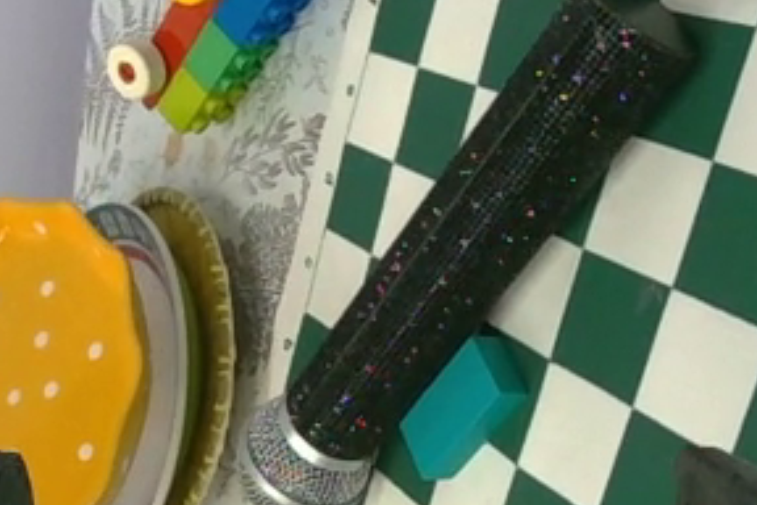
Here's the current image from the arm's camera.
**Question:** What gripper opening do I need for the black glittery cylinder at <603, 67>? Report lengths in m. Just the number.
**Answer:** 0.037

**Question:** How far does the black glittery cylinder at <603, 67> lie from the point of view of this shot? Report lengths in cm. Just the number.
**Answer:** 30.6

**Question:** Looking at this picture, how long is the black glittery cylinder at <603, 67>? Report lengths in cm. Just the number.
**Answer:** 18.6

